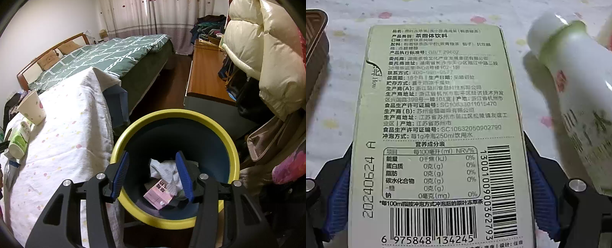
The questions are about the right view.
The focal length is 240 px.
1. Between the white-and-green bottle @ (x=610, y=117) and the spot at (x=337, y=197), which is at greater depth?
The white-and-green bottle @ (x=610, y=117).
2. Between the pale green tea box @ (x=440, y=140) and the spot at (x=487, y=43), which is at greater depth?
The spot at (x=487, y=43).
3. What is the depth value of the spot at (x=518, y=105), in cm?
10 cm.
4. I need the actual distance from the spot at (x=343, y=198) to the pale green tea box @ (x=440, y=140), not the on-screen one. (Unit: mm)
43 mm.
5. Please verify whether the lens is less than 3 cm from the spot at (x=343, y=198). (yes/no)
No.
